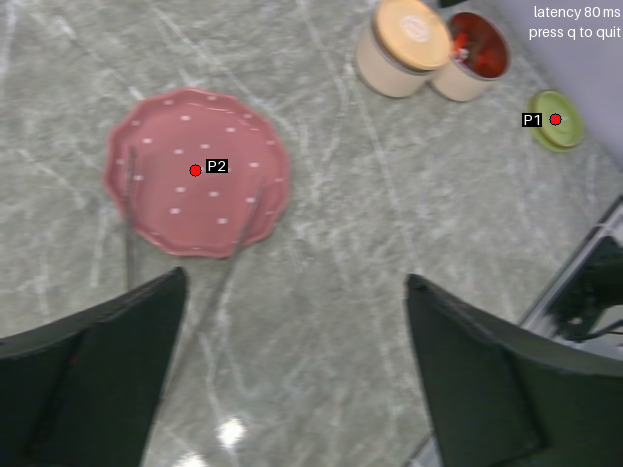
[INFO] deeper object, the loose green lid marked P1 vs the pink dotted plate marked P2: the loose green lid
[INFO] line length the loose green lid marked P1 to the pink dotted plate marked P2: 60 cm
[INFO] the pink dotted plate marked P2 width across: 19 cm
